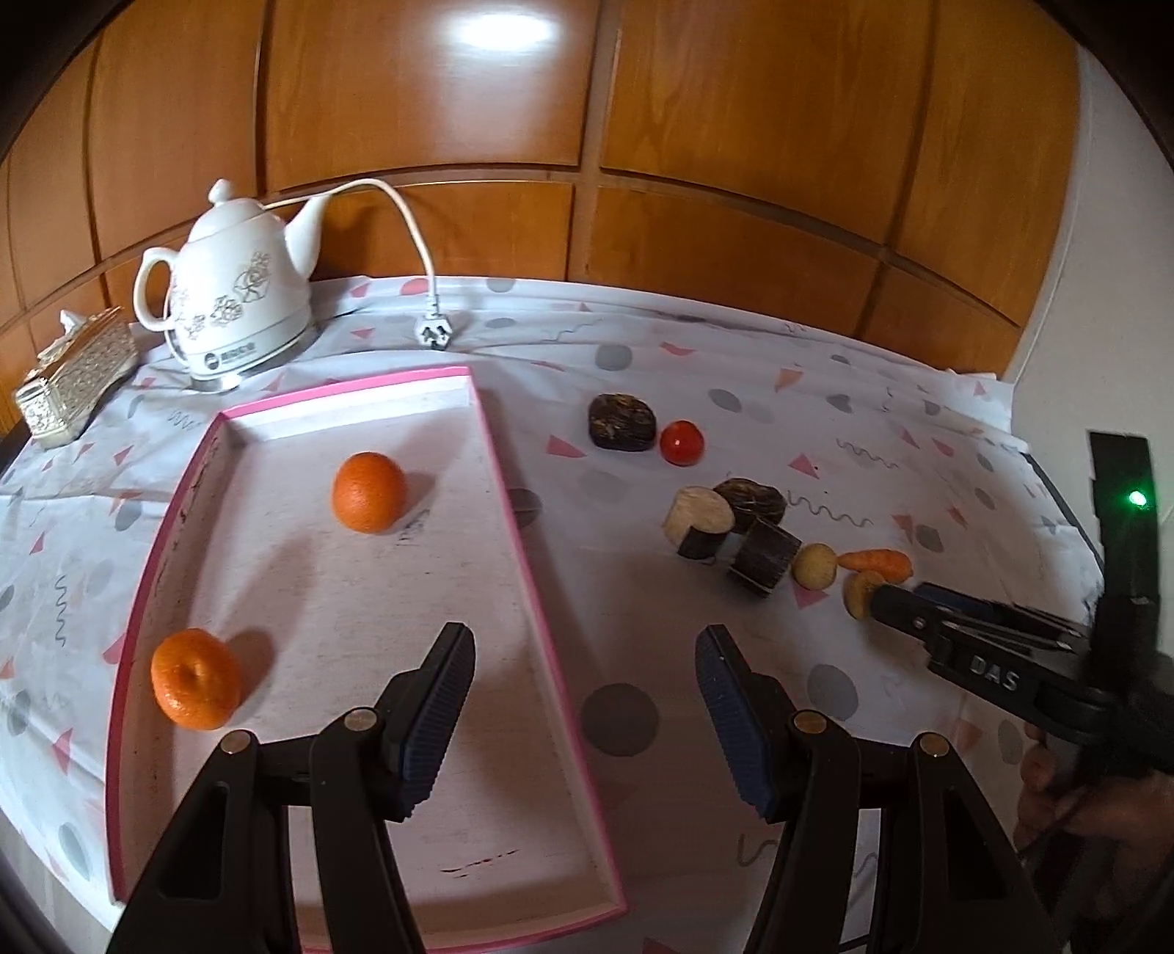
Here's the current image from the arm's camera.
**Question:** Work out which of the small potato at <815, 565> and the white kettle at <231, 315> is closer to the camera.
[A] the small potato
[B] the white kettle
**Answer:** A

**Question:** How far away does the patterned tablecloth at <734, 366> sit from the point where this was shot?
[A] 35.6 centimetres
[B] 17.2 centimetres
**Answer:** A

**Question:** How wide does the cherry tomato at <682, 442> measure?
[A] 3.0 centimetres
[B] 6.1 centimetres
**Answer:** A

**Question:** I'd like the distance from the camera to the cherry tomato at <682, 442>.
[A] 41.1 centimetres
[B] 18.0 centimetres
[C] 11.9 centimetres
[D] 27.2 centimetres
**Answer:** D

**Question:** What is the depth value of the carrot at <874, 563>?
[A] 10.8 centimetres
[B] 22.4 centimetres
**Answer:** B

